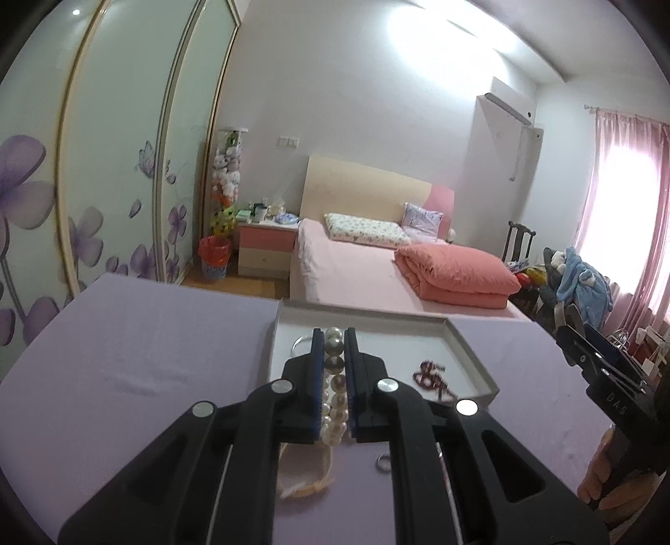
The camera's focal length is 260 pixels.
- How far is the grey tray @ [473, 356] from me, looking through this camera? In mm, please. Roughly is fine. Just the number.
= 370
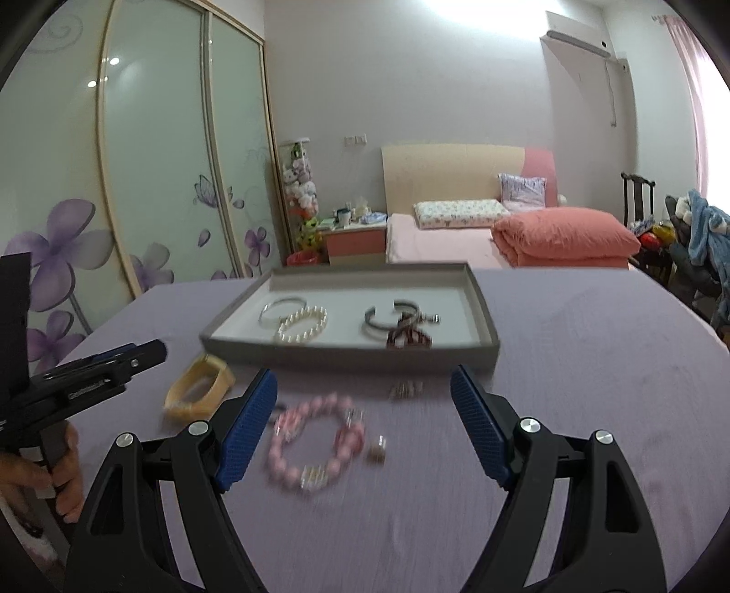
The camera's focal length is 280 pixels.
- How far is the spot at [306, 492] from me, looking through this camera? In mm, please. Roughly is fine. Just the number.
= 156
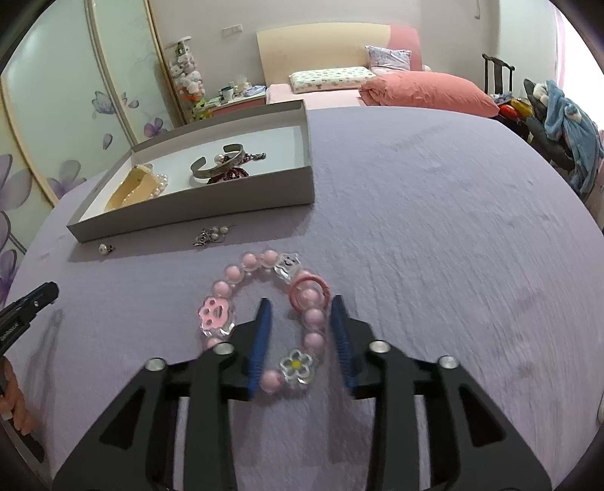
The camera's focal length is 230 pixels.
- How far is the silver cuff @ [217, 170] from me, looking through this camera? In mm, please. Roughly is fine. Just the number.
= 224
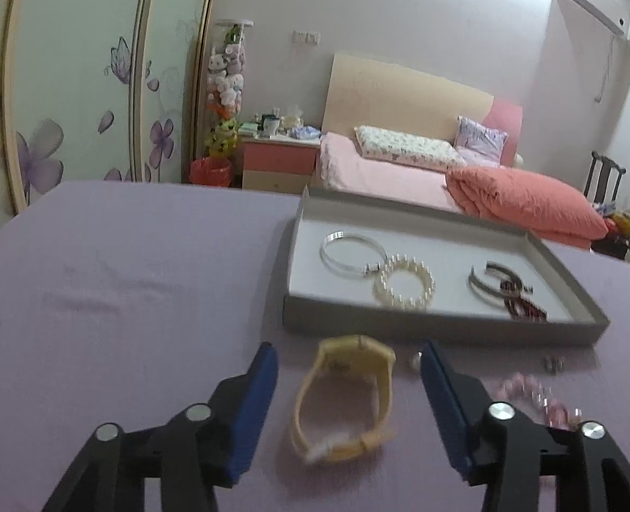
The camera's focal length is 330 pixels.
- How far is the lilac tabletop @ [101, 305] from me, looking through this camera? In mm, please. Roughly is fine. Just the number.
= 219
